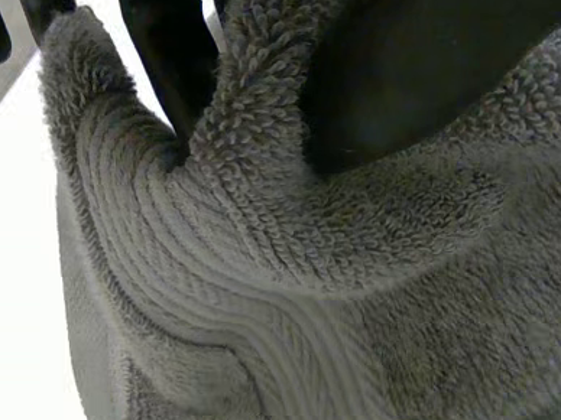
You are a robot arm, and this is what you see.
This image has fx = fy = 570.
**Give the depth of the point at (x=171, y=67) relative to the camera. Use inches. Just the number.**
5.2

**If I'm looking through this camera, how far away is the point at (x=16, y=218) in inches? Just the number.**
18.1

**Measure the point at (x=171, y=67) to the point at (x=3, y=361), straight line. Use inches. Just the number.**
11.9

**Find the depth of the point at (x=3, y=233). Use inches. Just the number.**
18.1

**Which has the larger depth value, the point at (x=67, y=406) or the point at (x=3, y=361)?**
point at (x=3, y=361)

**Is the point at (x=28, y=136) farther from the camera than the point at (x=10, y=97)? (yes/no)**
No

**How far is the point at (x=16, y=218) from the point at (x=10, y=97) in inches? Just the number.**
10.2

